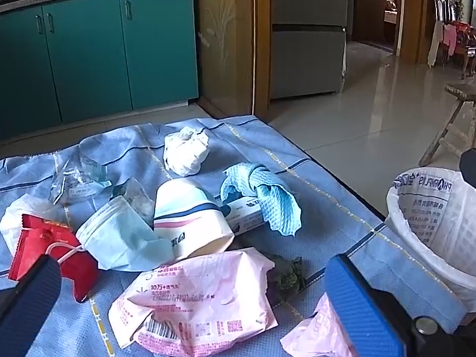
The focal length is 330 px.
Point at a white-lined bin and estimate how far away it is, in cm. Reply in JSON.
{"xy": [448, 228], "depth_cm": 47.2}
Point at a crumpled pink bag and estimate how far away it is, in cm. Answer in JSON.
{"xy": [316, 347], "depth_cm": 19.2}
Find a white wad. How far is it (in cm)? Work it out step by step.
Pixel: (187, 152)
Edges: (163, 151), (209, 151)
Apparent span = 209 − 163 = 46 px
Actual span ≈ 6.8 cm
Distance from the camera = focal length × actual span / apparent span = 330 × 6.8 / 46 = 48.8 cm
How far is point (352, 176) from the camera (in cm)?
130.6
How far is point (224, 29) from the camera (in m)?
1.512
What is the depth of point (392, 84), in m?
2.455
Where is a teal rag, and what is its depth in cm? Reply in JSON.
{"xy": [266, 197], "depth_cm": 32.5}
